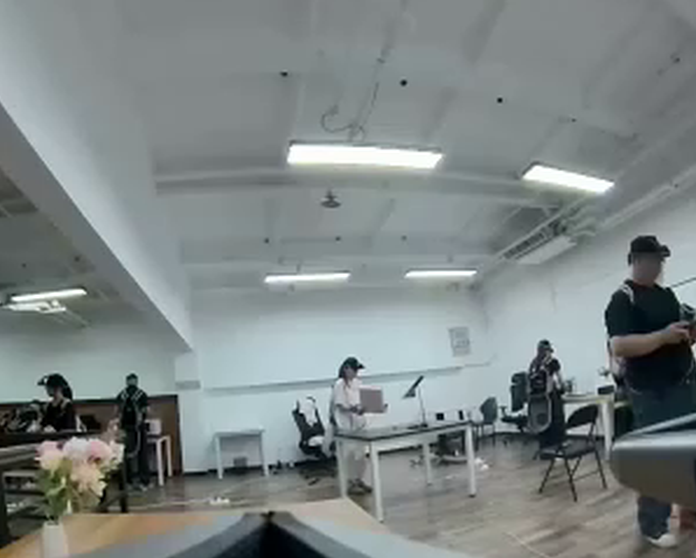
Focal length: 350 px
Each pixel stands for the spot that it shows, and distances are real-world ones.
Tell me the distance between pixel (78, 339) and pixel (332, 136). Round it.
about 456 centimeters
Find which of pixel (510, 164) and pixel (223, 503) lies farther from the camera.
pixel (510, 164)
Give the depth of pixel (444, 117) relative to the camera. Round it.
about 344 centimeters
Guess how far pixel (332, 136) is from the lens. Round it.
about 337 centimeters
Pixel (78, 339) is it farther from camera than pixel (232, 178)? Reply YES or NO.
YES
